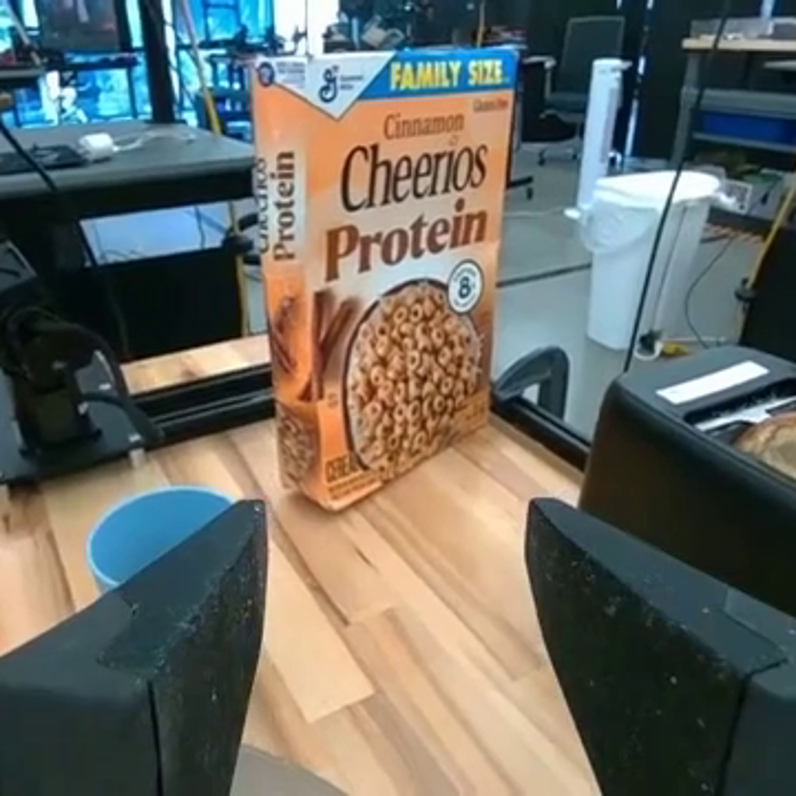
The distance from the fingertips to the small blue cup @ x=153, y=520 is 29.3 centimetres.
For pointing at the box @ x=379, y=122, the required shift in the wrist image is up.
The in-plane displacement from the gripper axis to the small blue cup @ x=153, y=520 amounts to 10.8 centimetres to the left and 13.5 centimetres down.
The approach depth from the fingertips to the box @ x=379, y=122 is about 37.3 centimetres.
